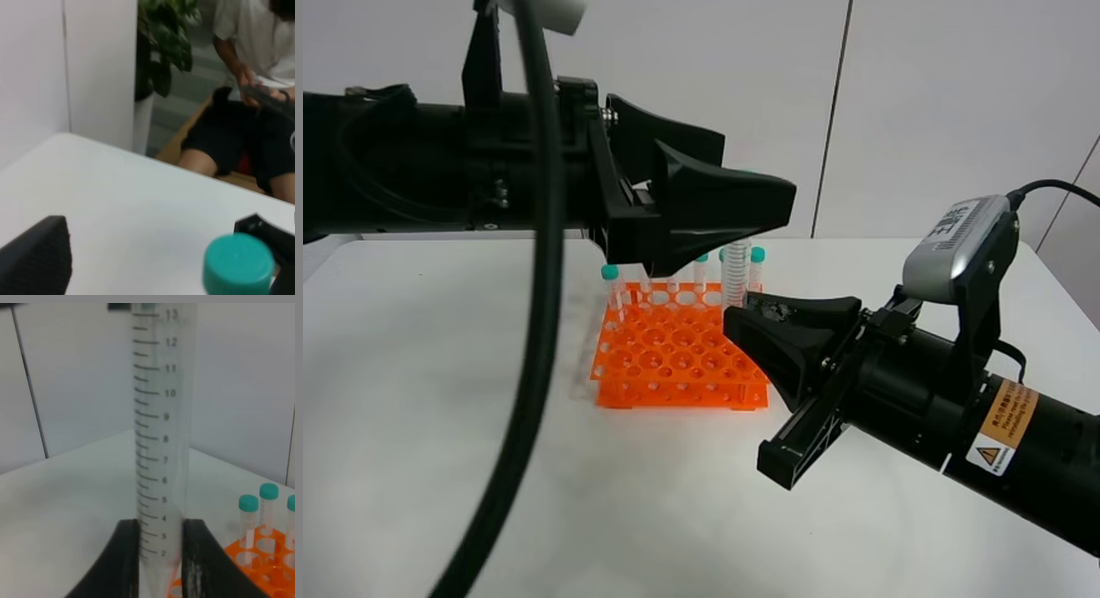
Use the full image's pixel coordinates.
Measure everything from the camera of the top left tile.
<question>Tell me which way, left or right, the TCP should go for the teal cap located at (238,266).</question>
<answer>right</answer>
